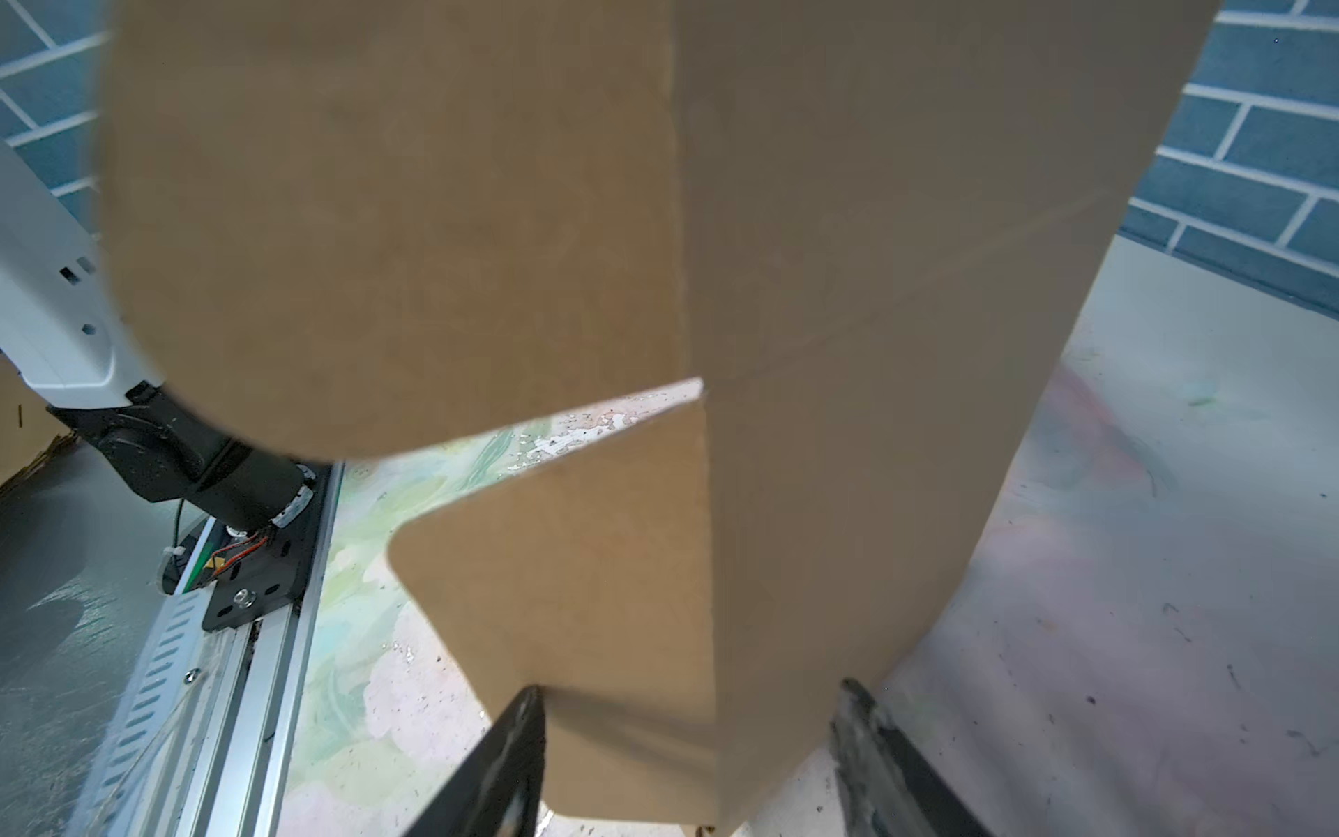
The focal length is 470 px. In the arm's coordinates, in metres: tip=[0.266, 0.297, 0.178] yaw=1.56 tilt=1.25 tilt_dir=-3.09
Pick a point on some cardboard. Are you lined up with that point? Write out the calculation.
Cardboard: at (495, 213)
Where the gripper would land, going straight down: (690, 724)
Gap right in the image ≈ -0.002 m
Gap up in the image ≈ 0.017 m
Image right, in the arm's axes = (cos(yaw), sin(yaw)) = (cos(1.56), sin(1.56)) = (0.011, 1.000)
Image up, in the arm's axes = (-sin(yaw), cos(yaw)) = (-1.000, 0.011)
Move = gap right * image right + gap up * image up = -0.002 * (0.011, 1.000) + 0.017 * (-1.000, 0.011) = (-0.017, -0.002) m
Goal = tip + move = (0.266, 0.297) + (-0.017, -0.002) = (0.249, 0.295) m
Length of the move = sqrt((-0.017)^2 + (-0.002)^2) = 0.017 m
Lined up (within 0.02 m)? 0.017 < 0.02, so yes
